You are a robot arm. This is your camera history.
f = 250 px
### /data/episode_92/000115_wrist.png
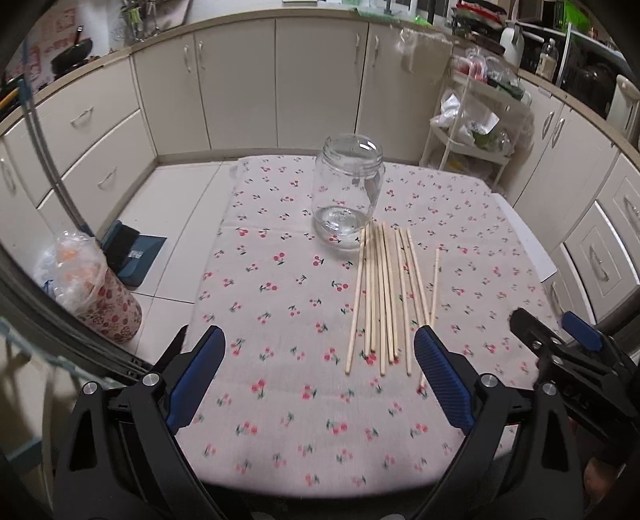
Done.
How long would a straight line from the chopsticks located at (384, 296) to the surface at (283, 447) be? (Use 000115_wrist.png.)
7.6 inches
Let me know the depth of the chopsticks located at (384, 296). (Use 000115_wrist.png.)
10.8 inches
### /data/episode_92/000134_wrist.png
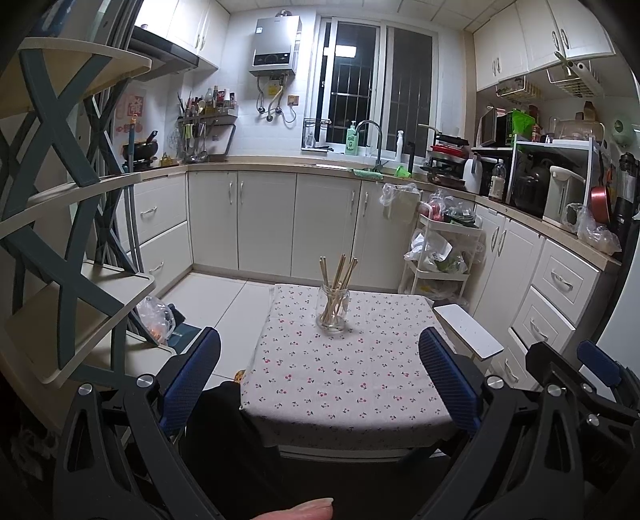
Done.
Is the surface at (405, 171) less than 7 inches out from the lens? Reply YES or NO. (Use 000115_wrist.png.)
NO
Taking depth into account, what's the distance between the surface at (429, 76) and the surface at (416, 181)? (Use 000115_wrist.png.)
26.6 inches
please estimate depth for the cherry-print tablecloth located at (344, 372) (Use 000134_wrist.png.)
19.8 inches
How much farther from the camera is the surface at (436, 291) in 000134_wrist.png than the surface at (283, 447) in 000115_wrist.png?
46.1 inches
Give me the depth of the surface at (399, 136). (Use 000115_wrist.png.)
40.6 inches
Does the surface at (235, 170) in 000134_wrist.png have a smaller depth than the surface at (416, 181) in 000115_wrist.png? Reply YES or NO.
NO
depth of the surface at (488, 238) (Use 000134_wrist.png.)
44.9 inches
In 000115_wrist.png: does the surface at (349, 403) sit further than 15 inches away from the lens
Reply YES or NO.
NO
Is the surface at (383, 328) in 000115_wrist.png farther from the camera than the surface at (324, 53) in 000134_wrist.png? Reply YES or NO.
NO
